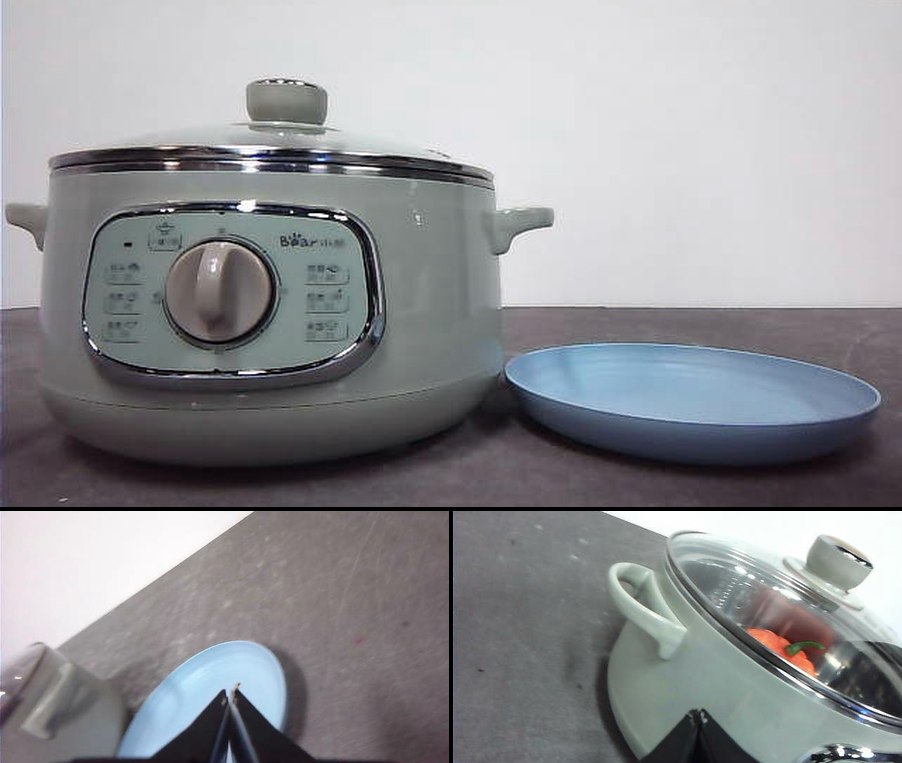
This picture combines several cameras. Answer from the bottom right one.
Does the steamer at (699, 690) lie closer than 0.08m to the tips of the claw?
Yes

